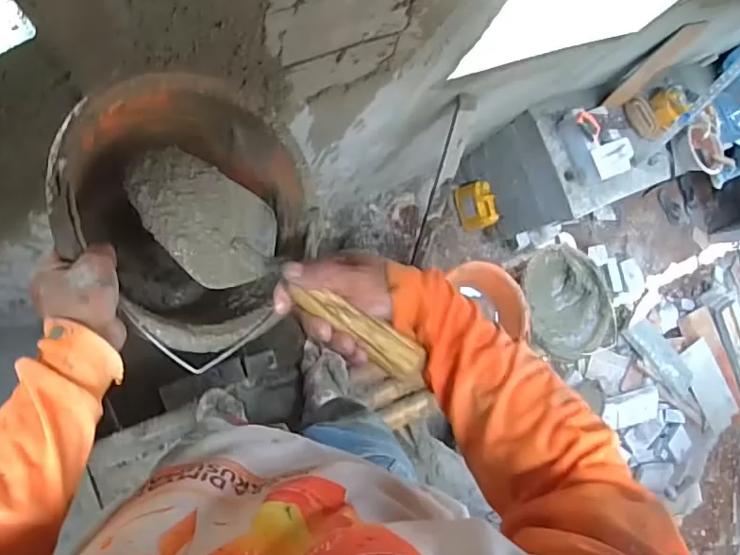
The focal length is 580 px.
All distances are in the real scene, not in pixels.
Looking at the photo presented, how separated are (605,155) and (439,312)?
210.1 centimetres

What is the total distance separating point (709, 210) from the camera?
11.475 feet

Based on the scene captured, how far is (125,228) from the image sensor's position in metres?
0.58

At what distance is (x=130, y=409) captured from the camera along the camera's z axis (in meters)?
2.95

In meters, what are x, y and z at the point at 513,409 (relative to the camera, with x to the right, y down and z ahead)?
(0.105, 0.087, 0.396)

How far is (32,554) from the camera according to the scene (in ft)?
0.96

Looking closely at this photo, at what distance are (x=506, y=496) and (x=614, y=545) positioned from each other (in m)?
0.14

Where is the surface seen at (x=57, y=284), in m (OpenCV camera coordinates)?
(-0.216, 0.001, 0.363)

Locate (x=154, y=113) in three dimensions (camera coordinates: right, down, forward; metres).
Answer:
(-0.194, -0.160, 0.510)

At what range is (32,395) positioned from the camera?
0.32 m

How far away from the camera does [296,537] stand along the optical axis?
301 millimetres

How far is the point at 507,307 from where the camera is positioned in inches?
50.72

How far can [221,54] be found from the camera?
2.675ft

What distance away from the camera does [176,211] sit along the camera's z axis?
1.566 feet
